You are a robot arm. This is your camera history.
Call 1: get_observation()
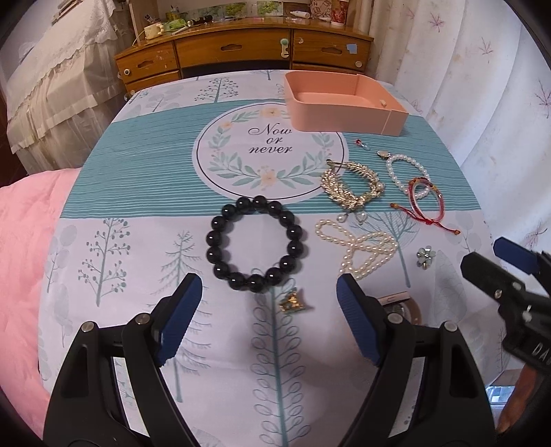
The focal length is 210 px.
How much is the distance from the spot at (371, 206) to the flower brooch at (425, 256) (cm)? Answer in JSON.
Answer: {"value_cm": 8.2}
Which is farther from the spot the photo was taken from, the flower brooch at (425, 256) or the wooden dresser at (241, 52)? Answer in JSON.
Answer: {"value": "wooden dresser"}
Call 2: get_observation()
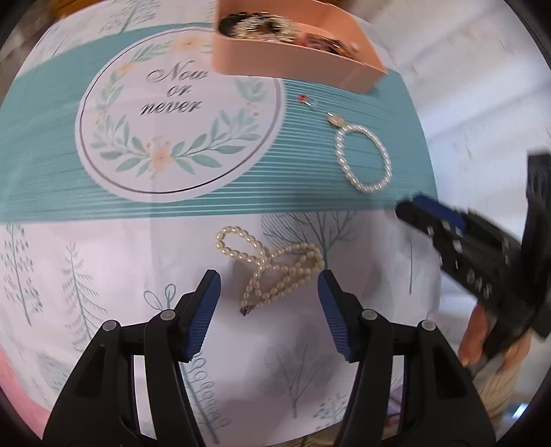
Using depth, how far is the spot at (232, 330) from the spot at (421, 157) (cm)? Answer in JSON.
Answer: {"value_cm": 30.7}
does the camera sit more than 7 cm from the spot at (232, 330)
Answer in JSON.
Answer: {"value": true}
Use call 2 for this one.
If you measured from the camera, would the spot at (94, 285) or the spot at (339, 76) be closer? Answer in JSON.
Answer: {"value": "spot at (94, 285)"}
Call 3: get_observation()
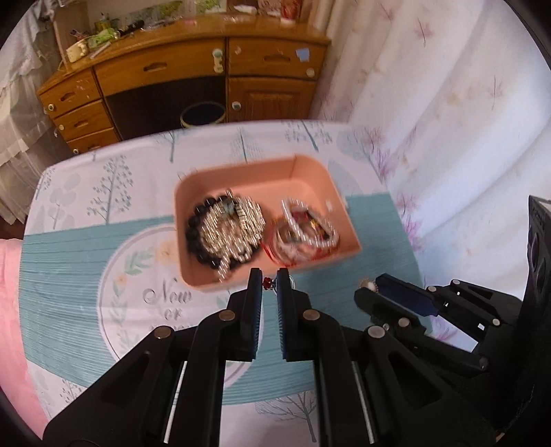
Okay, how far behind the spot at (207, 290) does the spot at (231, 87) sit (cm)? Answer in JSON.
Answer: {"value_cm": 47.1}
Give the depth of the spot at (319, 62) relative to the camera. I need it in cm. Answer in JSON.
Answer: {"value_cm": 59.4}
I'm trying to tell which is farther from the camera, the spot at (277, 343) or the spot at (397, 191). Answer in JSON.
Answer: {"value": "spot at (397, 191)"}
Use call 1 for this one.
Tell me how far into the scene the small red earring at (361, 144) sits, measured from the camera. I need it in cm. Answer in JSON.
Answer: {"value_cm": 26.0}
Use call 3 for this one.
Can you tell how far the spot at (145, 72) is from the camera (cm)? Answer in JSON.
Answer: {"value_cm": 50.5}
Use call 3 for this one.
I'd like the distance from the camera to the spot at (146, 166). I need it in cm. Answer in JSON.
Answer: {"value_cm": 27.4}
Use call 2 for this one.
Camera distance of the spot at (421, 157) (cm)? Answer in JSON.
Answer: {"value_cm": 23.2}
